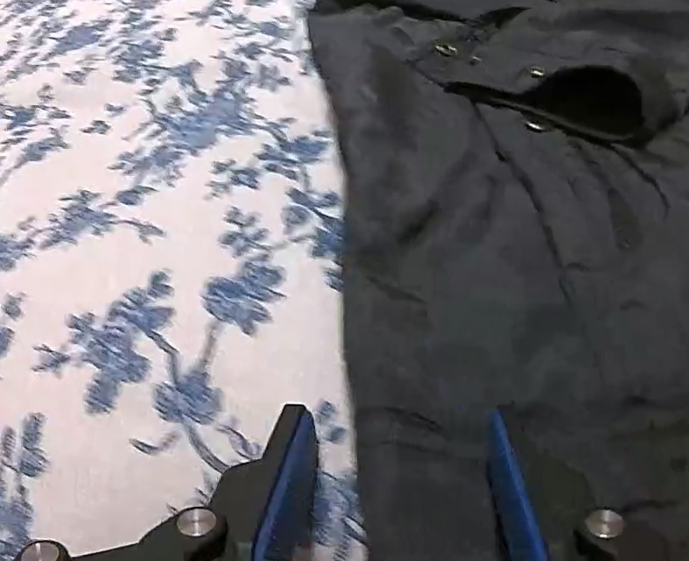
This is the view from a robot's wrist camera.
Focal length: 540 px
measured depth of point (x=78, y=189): 21.4 cm
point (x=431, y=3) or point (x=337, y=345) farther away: point (x=431, y=3)
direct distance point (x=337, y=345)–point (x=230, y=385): 3.1 cm
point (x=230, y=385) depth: 13.7 cm
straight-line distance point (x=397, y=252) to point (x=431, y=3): 23.8 cm
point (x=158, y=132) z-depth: 24.7 cm
